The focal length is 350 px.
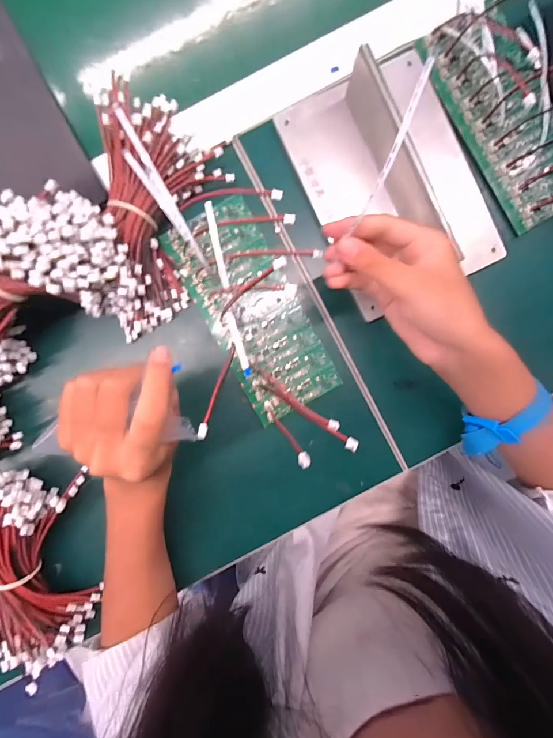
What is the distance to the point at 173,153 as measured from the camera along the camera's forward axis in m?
0.286

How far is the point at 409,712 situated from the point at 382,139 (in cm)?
38.8

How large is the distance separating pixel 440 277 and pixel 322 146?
0.577ft

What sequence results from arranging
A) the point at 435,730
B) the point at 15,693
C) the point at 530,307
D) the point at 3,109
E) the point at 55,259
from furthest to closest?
the point at 15,693
the point at 530,307
the point at 3,109
the point at 55,259
the point at 435,730

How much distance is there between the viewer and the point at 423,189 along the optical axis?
271 mm

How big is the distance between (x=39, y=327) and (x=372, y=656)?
1.222 feet

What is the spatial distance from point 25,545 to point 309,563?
240mm

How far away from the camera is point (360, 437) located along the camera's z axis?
0.339 metres

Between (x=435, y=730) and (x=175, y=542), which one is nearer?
(x=435, y=730)

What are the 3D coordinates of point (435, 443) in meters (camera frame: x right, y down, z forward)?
(0.147, 0.069, 0.327)

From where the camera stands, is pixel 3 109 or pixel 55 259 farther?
pixel 3 109

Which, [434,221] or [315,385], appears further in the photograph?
[315,385]

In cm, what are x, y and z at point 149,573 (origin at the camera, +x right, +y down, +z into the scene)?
(-10.1, 16.2, 28.1)

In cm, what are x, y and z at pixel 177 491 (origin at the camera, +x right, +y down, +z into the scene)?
(-9.3, 11.4, 33.1)

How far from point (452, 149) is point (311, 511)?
1.166 feet

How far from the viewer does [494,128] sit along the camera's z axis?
1.042ft

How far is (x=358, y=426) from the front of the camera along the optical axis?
13.35 inches

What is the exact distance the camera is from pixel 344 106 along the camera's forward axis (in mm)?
315

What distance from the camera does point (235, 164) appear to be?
0.325 metres

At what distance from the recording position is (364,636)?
0.861ft

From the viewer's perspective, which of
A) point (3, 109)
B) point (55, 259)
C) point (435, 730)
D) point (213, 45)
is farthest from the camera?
point (213, 45)

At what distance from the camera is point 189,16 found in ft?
2.594

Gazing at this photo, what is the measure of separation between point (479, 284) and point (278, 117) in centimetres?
33.1
